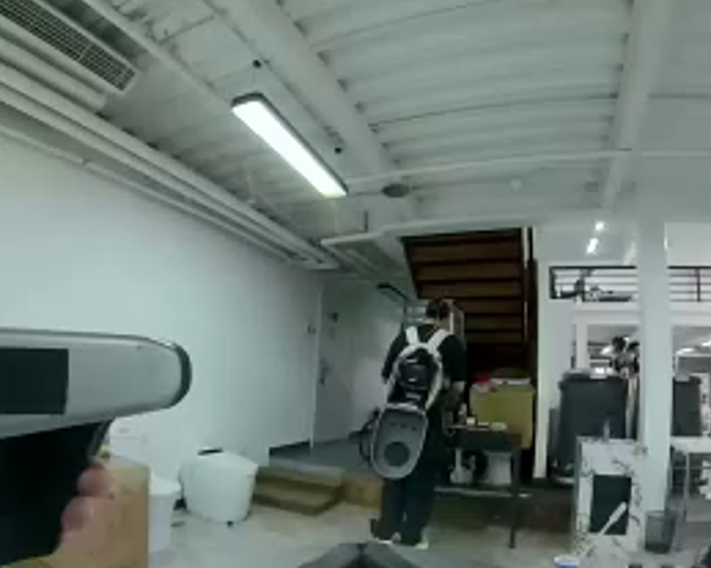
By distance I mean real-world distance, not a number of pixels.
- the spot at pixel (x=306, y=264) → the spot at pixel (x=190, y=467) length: 2.62 meters.
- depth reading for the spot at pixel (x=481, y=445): 2.73 meters.
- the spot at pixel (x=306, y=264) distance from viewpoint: 4.82 meters.
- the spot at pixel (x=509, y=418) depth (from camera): 3.06 meters.
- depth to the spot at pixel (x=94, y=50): 1.75 meters.
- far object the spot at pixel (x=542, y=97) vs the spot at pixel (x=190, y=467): The spot at pixel (x=190, y=467).
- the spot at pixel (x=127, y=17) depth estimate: 1.77 meters.
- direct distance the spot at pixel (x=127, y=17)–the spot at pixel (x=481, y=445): 3.35 meters.
